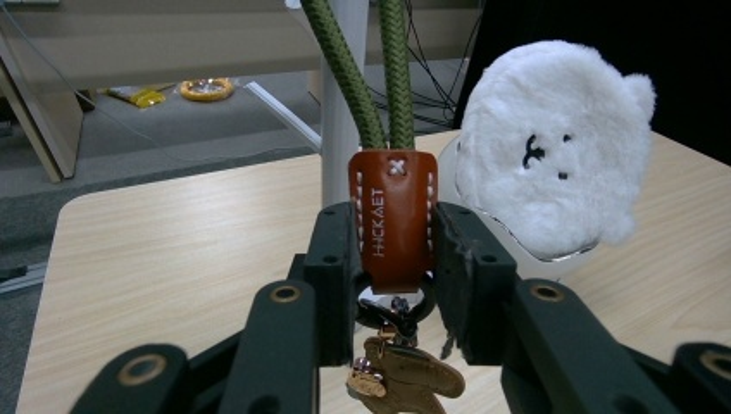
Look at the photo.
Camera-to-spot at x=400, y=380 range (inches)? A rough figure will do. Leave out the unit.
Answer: 3
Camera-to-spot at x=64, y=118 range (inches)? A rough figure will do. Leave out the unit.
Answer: 57
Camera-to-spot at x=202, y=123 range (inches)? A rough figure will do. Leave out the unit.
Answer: 72
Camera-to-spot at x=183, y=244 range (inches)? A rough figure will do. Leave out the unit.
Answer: 13
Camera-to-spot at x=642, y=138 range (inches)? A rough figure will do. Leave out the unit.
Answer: 10
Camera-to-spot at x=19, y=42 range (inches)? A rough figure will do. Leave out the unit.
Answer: 44
